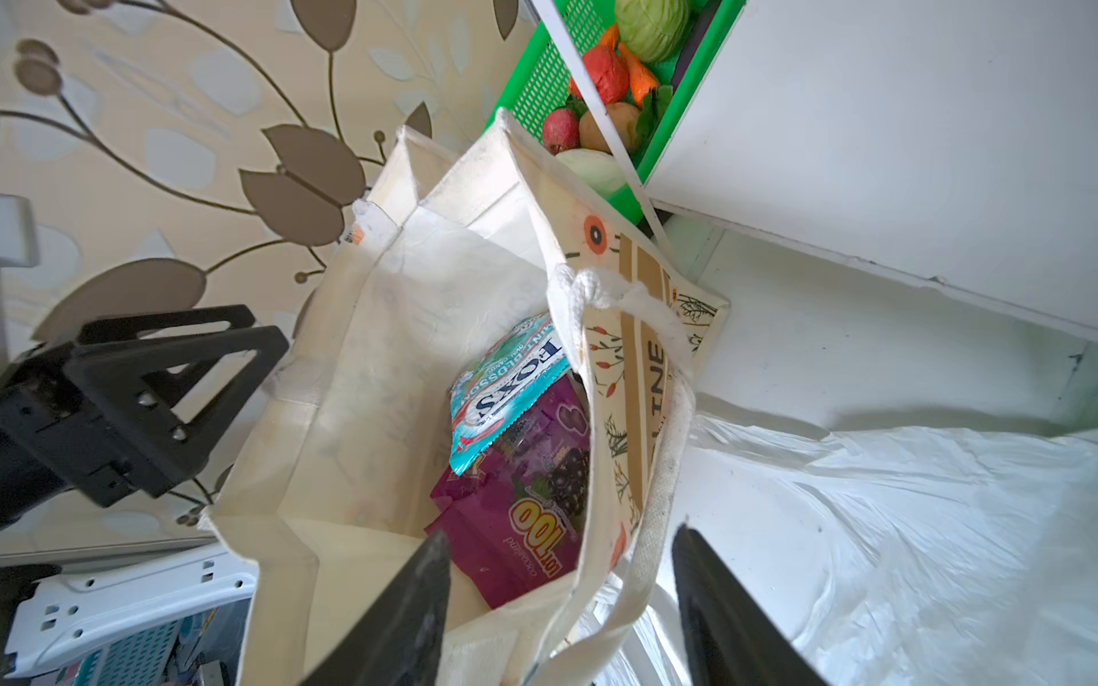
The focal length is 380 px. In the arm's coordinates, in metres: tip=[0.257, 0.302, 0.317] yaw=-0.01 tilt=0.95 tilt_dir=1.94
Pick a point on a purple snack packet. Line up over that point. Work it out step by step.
Purple snack packet: at (522, 505)
Where the gripper would land: (653, 528)
Offset right in the picture ~ -0.125 m
Offset up in the picture ~ 0.008 m
Picture right, in the arm's axes = (cos(yaw), sin(yaw)) = (cos(-0.01), sin(-0.01)) = (1.000, -0.010)
Picture up, in the arm's axes = (-sin(yaw), cos(yaw)) = (0.010, 1.000)
Move = offset right * picture right + offset up * picture up = -0.125 * (1.000, -0.010) + 0.008 * (0.010, 1.000) = (-0.125, 0.009) m
Target = tip + move = (0.257, 0.302) + (-0.125, 0.009) = (0.132, 0.311) m
Length of the move = sqrt((-0.125)**2 + 0.009**2) = 0.125 m
Lined up before moving (within 0.02 m)? 0.125 >= 0.02, so no
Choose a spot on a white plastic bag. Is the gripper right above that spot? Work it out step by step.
White plastic bag: at (891, 534)
Where the gripper would land: (653, 528)
Offset right in the picture ~ 0.122 m
Offset up in the picture ~ -0.014 m
Picture right, in the arm's axes = (cos(yaw), sin(yaw)) = (cos(-0.01), sin(-0.01)) = (1.000, -0.010)
Picture up, in the arm's axes = (-sin(yaw), cos(yaw)) = (0.010, 1.000)
Move = offset right * picture right + offset up * picture up = 0.122 * (1.000, -0.010) + (-0.014) * (0.010, 1.000) = (0.122, -0.015) m
Target = tip + move = (0.257, 0.302) + (0.122, -0.015) = (0.379, 0.287) m
Length of the move = sqrt(0.122**2 + (-0.015)**2) = 0.123 m
Lined up (within 0.02 m)? 0.123 >= 0.02, so no
